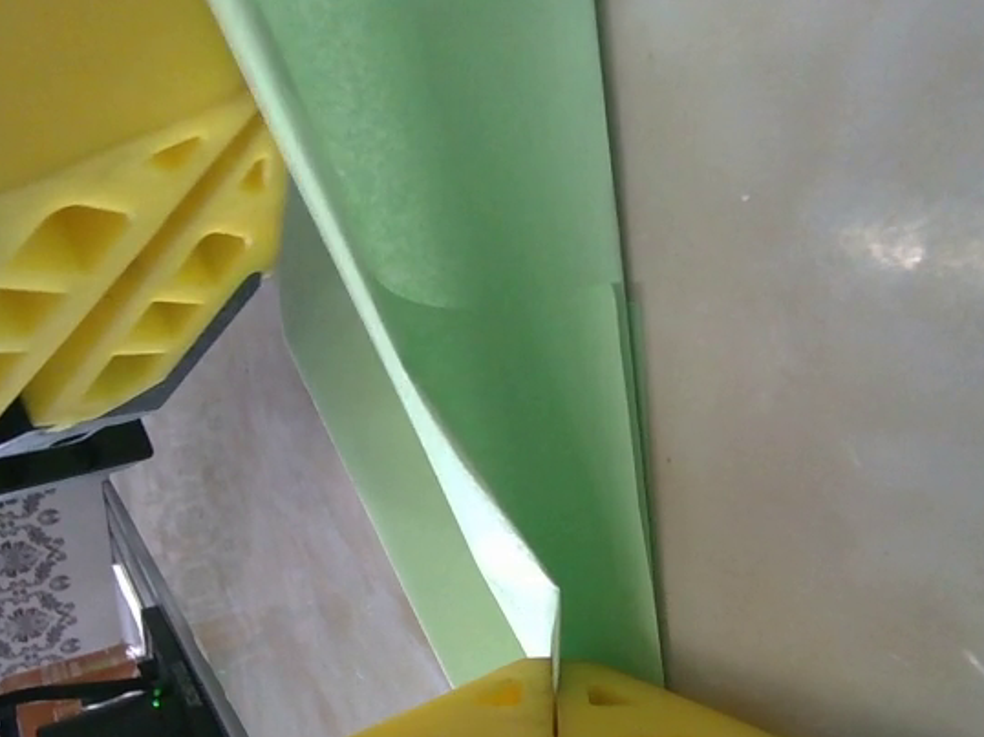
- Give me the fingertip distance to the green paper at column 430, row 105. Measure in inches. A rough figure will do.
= 3
